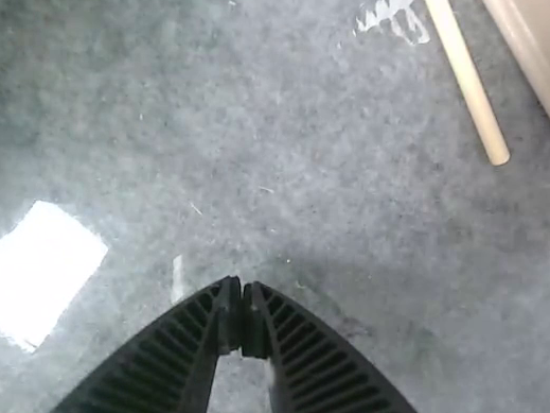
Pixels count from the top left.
Work out how far pixel column 282, row 305 is from the camera's viewpoint.
A: 117 millimetres
B: 199 millimetres
Answer: A
Work out how far pixel column 197, row 294 is from pixel column 398, row 298.
A: 32 millimetres
B: 66 millimetres
Answer: B
camera to pixel column 368, row 396 distance pls
A: 179 millimetres
B: 89 millimetres
Answer: B
